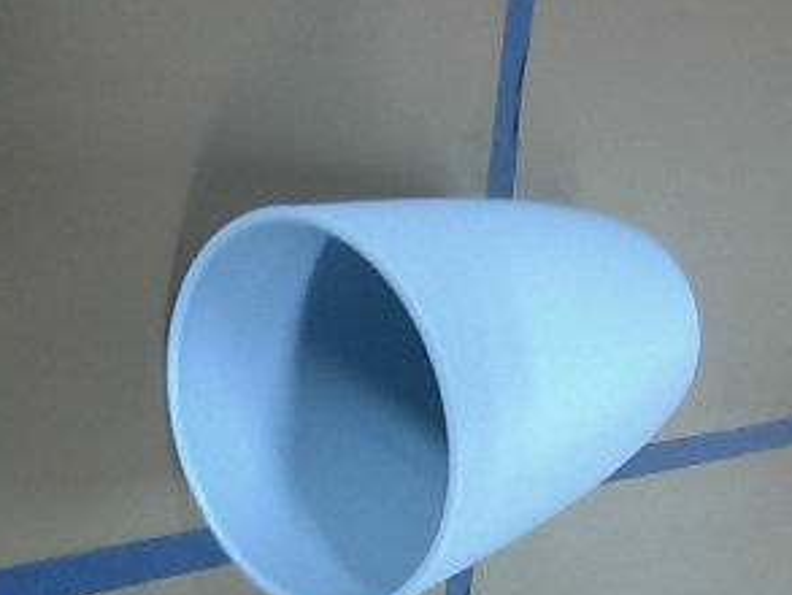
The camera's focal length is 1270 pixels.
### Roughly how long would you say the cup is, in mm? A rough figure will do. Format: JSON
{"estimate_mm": 111}

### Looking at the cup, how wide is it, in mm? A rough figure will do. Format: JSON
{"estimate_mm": 74}

